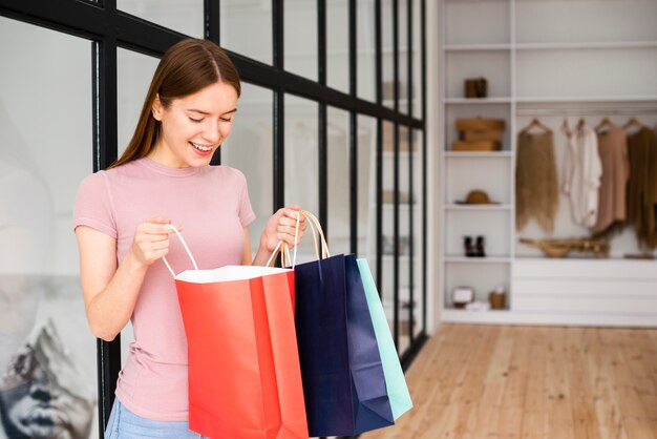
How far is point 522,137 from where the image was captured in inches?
250

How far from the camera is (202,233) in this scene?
1.34 metres

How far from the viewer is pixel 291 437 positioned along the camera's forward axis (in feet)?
4.04

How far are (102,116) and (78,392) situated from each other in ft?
1.63

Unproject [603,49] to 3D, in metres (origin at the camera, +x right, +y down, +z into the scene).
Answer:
(2.03, -1.25, 6.34)

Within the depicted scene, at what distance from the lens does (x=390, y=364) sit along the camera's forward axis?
138 centimetres

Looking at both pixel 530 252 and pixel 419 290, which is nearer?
pixel 419 290

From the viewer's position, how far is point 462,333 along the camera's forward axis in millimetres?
5840

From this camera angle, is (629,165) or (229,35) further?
(629,165)

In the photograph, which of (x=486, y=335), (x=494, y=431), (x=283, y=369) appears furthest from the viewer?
(x=486, y=335)

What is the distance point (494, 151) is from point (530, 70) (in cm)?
76

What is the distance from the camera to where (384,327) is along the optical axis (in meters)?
1.36

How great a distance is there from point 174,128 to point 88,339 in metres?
0.49

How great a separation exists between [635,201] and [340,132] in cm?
355

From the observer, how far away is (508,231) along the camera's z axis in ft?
21.2

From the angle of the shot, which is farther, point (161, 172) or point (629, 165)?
point (629, 165)

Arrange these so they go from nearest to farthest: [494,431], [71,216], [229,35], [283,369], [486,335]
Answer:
[283,369], [71,216], [229,35], [494,431], [486,335]

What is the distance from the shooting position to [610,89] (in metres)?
6.35

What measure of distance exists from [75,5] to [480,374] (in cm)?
359

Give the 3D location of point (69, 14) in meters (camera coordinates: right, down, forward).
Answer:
(-0.43, -0.34, 1.44)

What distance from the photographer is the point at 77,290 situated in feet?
5.04

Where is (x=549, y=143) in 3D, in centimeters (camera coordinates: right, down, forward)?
(162, -56, 632)

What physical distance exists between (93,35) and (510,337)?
4.59m
